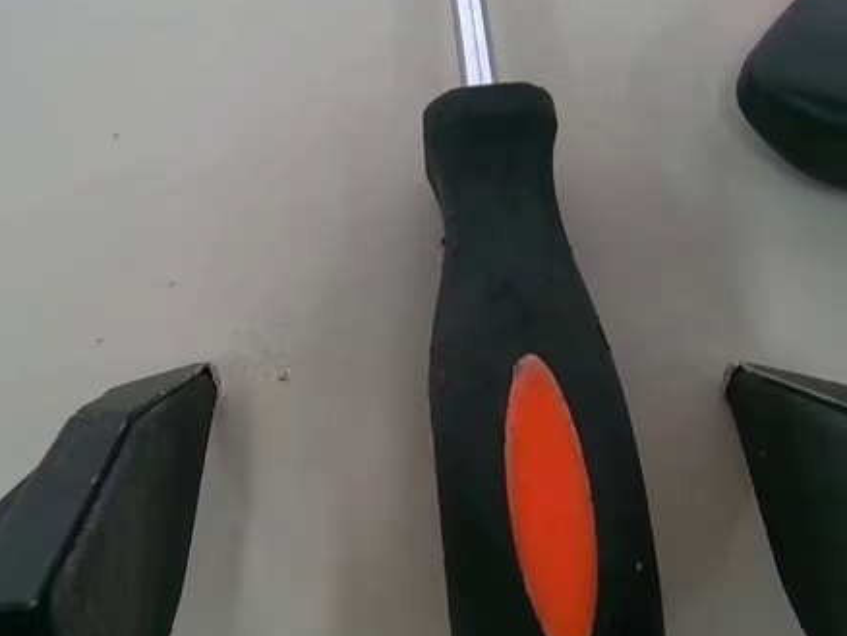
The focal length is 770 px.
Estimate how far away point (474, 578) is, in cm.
8.2
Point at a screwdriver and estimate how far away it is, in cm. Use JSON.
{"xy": [538, 464], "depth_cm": 8.1}
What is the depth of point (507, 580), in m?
0.080
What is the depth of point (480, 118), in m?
0.099
